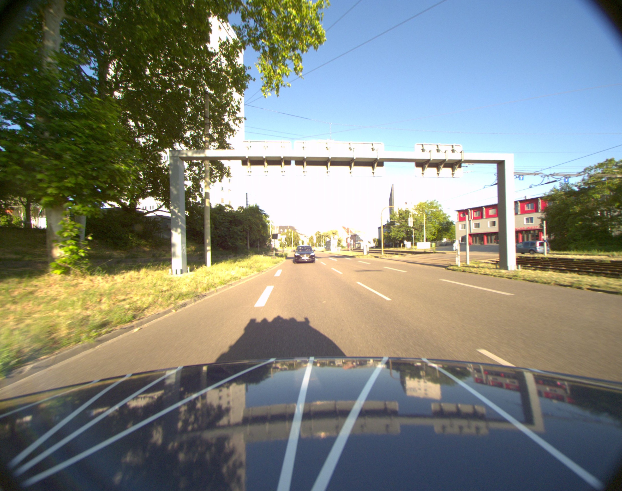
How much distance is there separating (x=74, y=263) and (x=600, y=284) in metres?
17.0

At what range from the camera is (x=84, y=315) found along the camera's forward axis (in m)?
4.88

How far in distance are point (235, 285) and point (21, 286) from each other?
5.94m

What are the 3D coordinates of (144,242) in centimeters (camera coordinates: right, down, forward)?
(-1480, -51, 1926)

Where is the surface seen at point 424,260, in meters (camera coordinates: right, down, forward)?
(9.95, 1.15, 19.42)

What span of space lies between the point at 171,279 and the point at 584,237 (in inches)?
1867

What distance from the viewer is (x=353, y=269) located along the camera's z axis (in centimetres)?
1415

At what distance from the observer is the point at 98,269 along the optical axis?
936 centimetres

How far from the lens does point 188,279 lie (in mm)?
9412

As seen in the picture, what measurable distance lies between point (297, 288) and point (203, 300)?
11.0ft

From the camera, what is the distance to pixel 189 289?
7.17m

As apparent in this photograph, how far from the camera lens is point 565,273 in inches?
409

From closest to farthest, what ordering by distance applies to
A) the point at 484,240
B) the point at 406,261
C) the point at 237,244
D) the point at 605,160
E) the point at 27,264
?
1. the point at 27,264
2. the point at 406,261
3. the point at 237,244
4. the point at 605,160
5. the point at 484,240

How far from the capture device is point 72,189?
19.5ft

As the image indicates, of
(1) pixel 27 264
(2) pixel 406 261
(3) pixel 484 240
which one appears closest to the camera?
(1) pixel 27 264

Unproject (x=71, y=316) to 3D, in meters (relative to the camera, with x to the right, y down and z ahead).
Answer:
(-5.15, 1.47, 4.68)

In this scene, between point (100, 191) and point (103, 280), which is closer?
point (100, 191)

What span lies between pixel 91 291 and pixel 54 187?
2.93 metres

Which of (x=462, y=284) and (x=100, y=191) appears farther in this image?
(x=462, y=284)

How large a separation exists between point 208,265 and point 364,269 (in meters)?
9.66

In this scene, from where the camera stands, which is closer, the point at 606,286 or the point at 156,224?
the point at 606,286

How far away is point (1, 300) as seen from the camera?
16.7 feet

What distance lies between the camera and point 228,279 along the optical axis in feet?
30.9
